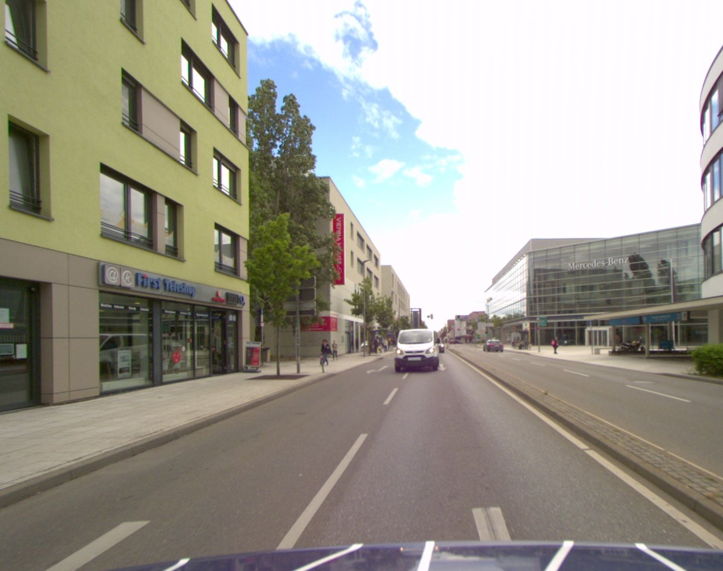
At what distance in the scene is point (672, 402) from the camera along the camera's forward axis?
959cm

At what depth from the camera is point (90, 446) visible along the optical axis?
7163 mm

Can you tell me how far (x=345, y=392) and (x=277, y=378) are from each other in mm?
4354

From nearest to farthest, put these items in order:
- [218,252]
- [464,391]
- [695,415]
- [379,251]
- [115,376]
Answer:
[695,415], [464,391], [115,376], [218,252], [379,251]

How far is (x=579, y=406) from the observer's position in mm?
9244

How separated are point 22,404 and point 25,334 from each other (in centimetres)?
167

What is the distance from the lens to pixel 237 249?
19.7 meters

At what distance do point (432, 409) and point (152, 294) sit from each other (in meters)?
9.22

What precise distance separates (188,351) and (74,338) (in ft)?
17.6

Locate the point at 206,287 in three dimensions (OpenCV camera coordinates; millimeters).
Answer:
(-5545, 186, 16723)

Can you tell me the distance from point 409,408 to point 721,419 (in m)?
6.95

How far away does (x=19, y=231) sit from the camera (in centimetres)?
1007

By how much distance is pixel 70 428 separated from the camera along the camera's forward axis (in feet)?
28.3

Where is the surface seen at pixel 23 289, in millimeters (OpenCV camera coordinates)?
(-7073, 192, 10282)

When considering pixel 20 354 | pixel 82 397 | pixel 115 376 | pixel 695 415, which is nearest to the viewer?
pixel 695 415

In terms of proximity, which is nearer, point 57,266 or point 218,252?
point 57,266

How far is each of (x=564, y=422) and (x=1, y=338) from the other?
13113 mm

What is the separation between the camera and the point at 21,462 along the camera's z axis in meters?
6.46

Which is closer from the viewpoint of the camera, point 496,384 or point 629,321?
point 496,384

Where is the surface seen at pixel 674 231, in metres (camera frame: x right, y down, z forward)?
(42.78, -7.71, 50.64)

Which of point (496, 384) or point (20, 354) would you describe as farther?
point (496, 384)

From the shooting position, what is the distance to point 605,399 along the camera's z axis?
33.7 feet

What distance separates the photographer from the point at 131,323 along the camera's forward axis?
20532mm
